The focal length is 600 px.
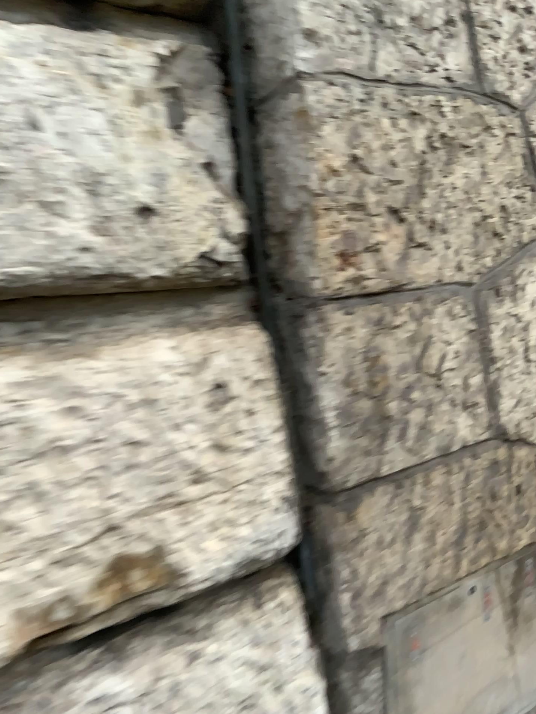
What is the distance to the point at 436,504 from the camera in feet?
3.53

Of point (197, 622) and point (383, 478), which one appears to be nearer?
point (197, 622)

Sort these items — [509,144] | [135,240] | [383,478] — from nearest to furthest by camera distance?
[135,240]
[383,478]
[509,144]

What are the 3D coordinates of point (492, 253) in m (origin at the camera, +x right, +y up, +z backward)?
(0.41, 0.19, -1.10)

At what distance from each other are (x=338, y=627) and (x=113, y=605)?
1.22ft

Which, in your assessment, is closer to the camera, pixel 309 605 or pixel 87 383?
pixel 87 383

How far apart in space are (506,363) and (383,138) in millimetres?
488

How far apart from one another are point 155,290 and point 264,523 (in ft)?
1.28

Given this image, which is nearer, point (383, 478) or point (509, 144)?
point (383, 478)

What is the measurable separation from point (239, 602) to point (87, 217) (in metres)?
0.62

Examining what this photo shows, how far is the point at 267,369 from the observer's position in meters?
0.92

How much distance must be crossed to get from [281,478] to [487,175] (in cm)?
65

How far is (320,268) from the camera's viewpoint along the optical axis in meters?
0.90

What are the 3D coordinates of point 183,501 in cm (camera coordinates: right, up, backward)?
(-12, -20, -84)

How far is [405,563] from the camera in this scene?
1046 millimetres

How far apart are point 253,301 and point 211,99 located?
1.07 feet

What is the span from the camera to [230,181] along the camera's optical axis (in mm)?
945

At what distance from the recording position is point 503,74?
1073 millimetres

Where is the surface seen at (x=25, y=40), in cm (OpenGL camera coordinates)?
(-30, 40, -75)

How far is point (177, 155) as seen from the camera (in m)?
0.87

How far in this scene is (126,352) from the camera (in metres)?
0.81

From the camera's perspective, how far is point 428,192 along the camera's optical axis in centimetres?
100

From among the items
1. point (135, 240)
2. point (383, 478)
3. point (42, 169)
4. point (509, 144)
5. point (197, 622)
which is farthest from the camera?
point (509, 144)
